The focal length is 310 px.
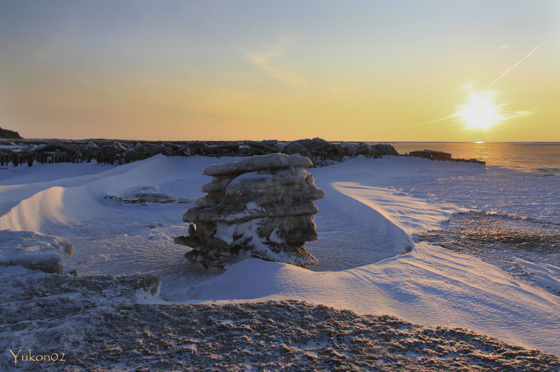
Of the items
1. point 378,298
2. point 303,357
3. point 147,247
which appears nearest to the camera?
point 303,357

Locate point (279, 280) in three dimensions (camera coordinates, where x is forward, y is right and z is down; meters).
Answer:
(3.29, 0.00, 1.01)

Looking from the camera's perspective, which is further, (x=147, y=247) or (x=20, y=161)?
(x=20, y=161)

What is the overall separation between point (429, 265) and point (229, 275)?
2638 mm

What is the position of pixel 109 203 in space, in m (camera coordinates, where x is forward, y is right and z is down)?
(8.76, -4.81, 0.49)

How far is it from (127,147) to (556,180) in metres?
24.8

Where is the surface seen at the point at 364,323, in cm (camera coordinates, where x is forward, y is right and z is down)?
(242, 66, 107)

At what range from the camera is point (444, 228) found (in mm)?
6262

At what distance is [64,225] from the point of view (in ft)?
21.2

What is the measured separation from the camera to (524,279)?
147 inches

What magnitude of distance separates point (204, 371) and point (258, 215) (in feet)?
9.30

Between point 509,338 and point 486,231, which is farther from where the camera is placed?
point 486,231

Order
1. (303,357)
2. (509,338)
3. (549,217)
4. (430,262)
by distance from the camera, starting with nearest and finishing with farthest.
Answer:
1. (303,357)
2. (509,338)
3. (430,262)
4. (549,217)

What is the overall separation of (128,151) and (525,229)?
18.1 metres

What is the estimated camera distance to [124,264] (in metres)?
4.68

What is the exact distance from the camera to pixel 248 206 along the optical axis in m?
4.55

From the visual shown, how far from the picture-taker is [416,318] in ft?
8.58

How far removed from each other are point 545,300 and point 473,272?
0.76 metres

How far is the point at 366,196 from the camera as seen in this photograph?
9.94 meters

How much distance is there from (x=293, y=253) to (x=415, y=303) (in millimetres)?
1961

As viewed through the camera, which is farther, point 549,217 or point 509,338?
point 549,217

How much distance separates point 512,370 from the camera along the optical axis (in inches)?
75.7

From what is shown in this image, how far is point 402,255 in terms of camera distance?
15.3ft
